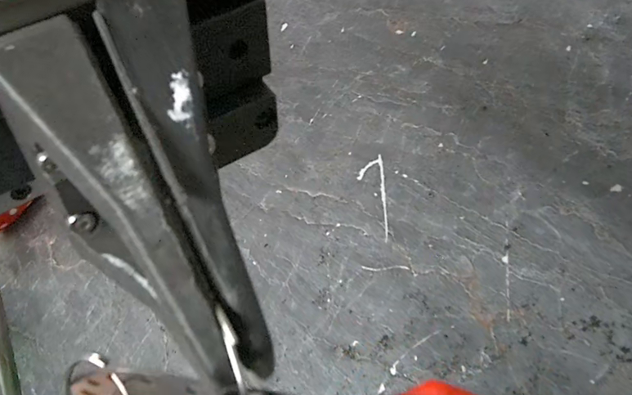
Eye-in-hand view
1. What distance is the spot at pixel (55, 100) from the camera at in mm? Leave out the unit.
107
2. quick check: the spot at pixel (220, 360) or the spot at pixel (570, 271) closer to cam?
spot at pixel (220, 360)
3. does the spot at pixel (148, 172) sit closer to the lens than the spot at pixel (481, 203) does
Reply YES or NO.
YES
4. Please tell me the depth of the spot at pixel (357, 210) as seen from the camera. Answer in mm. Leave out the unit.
421
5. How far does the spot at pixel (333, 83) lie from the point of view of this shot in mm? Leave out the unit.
493
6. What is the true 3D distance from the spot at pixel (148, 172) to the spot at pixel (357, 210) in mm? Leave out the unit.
322
